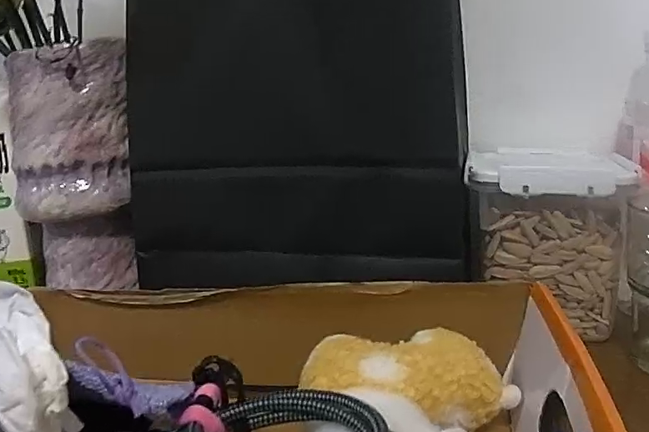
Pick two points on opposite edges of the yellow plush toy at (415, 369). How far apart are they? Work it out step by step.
Real size ≈ 10.7 cm
Edges: (319, 343), (520, 398)
Apparent size = sqrt((520 - 319)^2 + (398 - 343)^2) = 208 px
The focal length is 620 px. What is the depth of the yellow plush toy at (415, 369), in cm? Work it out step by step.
Depth = focal length * real size / apparent size = 620 * 10.7 / 208 = 31.9 cm
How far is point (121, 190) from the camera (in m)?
0.492
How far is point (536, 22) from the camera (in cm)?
46.2
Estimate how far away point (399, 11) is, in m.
0.377
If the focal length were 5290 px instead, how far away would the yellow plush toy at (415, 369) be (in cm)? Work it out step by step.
Depth = focal length * real size / apparent size = 5290 * 10.7 / 208 = 272.1 cm
